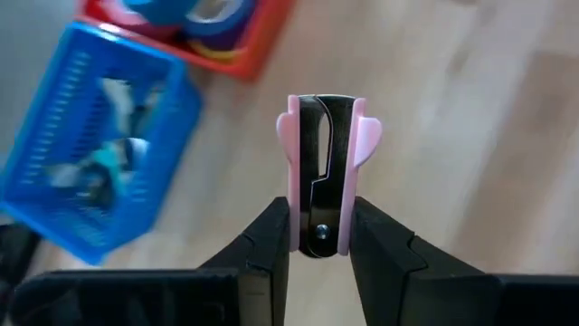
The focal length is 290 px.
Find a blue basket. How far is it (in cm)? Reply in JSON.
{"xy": [67, 127], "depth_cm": 24.8}
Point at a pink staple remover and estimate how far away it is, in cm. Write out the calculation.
Position in the image: (322, 189)
Edge pixels: (329, 95), (329, 255)
Span in pixels = 255 − 95 = 160 px
Physical span ≈ 5.2 cm
Depth = focal length × physical span ÷ span in pixels = 290 × 5.2 ÷ 160 = 9.4 cm
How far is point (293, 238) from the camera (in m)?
0.096
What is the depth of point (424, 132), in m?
0.209
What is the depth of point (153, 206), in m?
0.241
